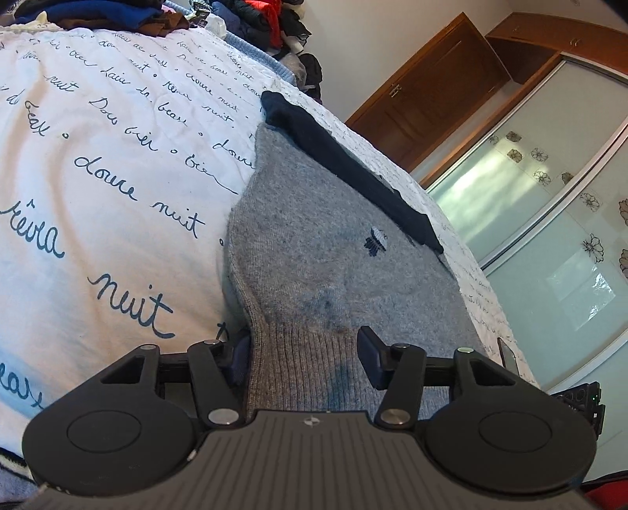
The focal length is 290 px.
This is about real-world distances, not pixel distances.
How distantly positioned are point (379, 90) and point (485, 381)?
2871 mm

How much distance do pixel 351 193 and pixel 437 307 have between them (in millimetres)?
199

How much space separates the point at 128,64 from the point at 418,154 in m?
3.09

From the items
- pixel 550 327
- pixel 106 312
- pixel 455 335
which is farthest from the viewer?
pixel 550 327

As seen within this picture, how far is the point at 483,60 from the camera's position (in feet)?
6.69

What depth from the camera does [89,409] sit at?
1.98 inches

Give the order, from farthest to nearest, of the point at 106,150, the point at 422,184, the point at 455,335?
1. the point at 422,184
2. the point at 455,335
3. the point at 106,150

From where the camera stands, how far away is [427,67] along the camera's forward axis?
2.15 m

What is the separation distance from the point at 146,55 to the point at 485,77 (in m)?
3.25

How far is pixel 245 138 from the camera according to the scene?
0.30 m

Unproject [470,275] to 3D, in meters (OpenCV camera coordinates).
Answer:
(0.433, 0.036, 0.705)

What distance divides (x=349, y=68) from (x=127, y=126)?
266.6 cm

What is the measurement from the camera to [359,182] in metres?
0.46

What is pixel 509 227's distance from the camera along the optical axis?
1210mm

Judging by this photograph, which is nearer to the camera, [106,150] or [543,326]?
[106,150]

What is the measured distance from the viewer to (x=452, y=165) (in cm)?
172.3

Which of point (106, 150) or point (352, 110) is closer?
point (106, 150)

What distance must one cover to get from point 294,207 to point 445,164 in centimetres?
183.3

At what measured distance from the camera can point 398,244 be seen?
1.329 ft

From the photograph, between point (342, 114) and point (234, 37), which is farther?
point (342, 114)

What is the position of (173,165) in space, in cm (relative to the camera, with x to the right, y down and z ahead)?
(-9.7, -6.9, 18.4)

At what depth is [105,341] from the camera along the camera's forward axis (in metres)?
0.09

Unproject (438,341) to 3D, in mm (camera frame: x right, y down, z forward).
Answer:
(138, 85, 287)
